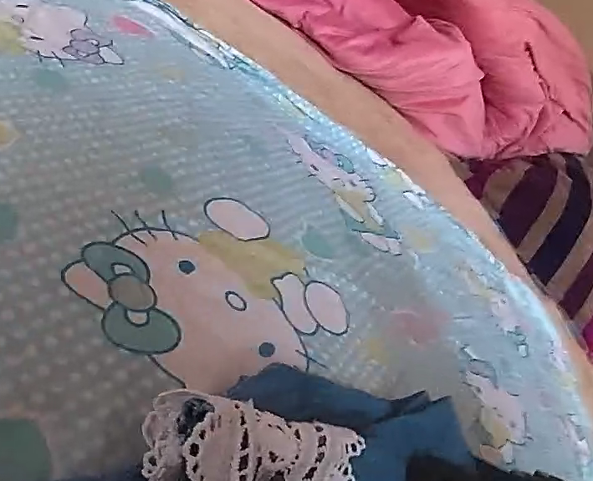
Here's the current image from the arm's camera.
The image puts point [315, 345] at a depth of 21 cm.
The camera's distance to point [576, 265] comes out to 90 cm.
The range from the camera to point [480, 50] is 84 cm.
Point [115, 123] is at a depth of 22 cm.
Measured point to point, point [381, 478] and point [576, 265] are 90 cm apart.
Looking at point [256, 72] and point [447, 414], the camera sits closer to point [447, 414].
